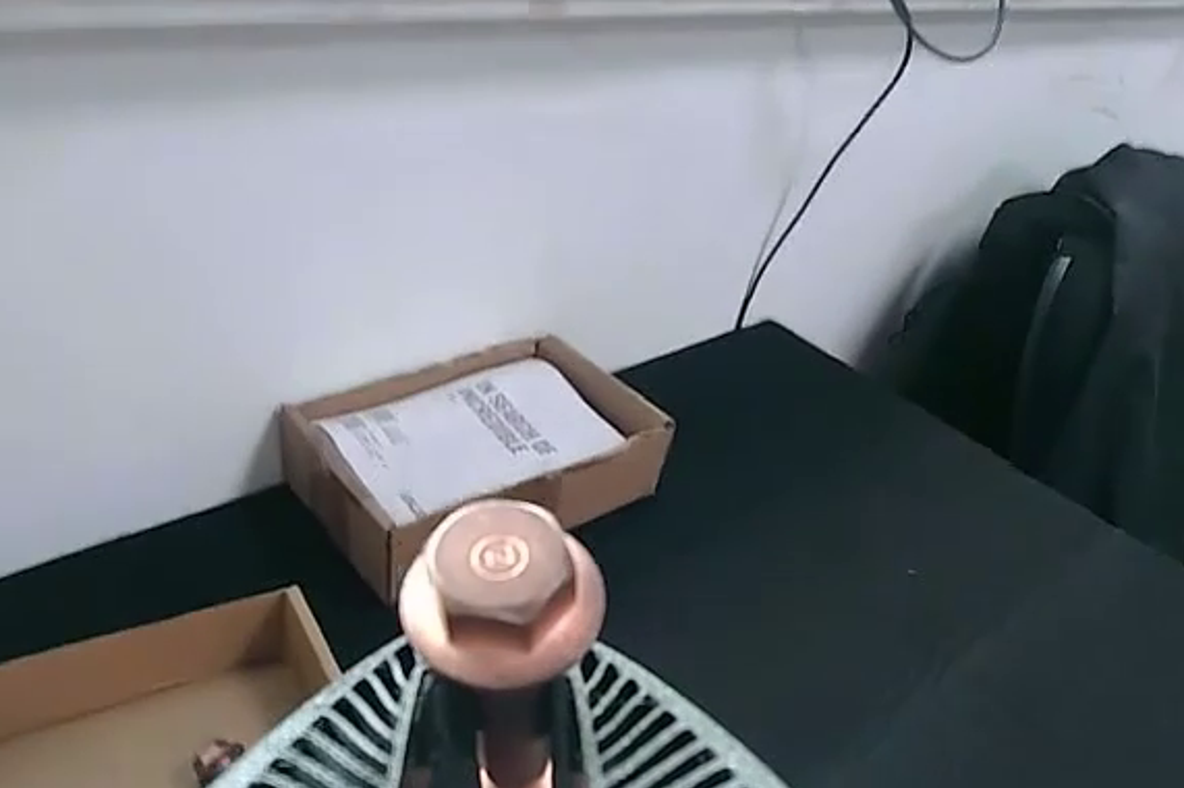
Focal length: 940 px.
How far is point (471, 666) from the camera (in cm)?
10.3
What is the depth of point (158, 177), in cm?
39.4
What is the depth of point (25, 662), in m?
0.353
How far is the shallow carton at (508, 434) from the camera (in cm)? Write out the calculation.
Real size ≈ 20.9 cm
Edges: (315, 512), (629, 386)
Size in the image = √((629 − 315)² + (512 − 386)²) = 338 px
Distance = focal length × real size ÷ size in the image = 940 × 20.9 ÷ 338 = 58.1 cm
